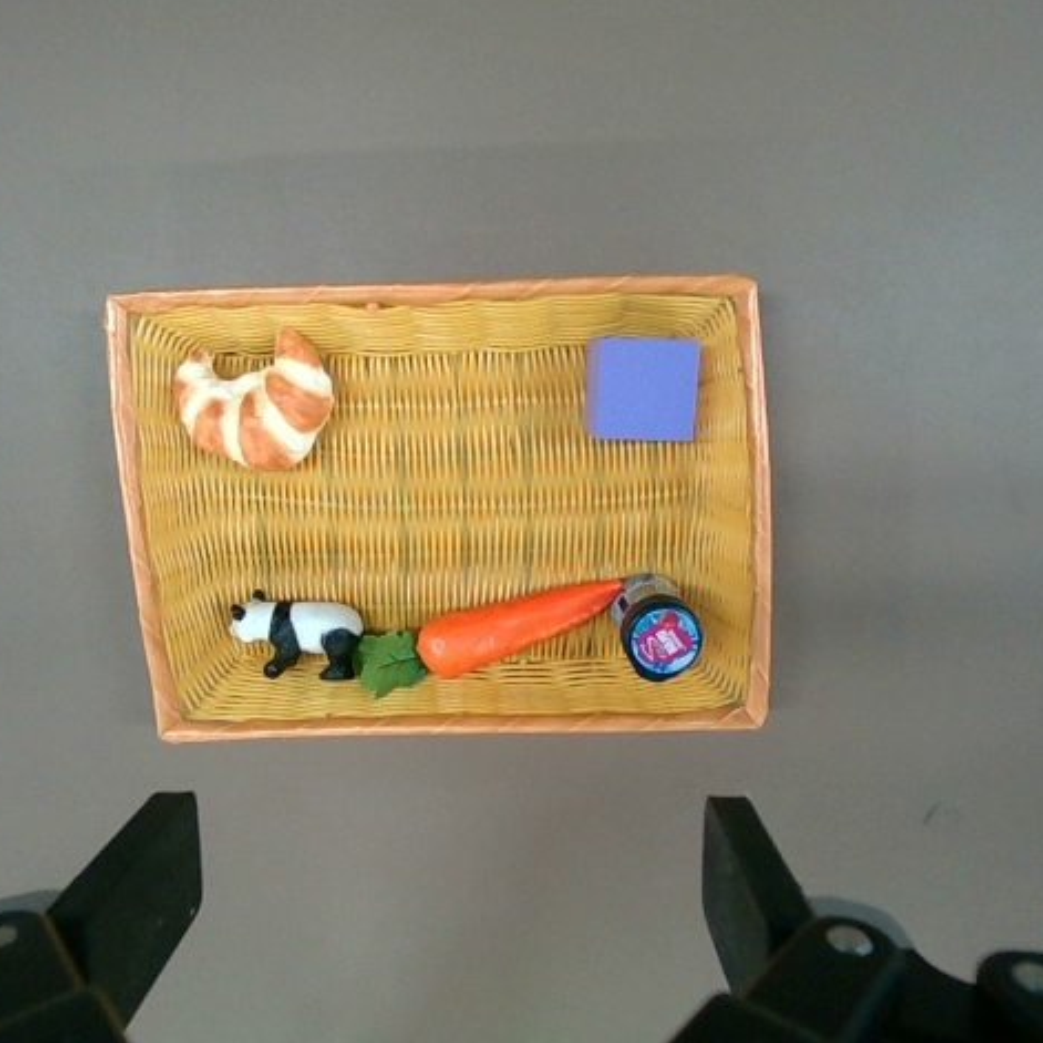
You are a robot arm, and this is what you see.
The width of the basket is 279 mm.
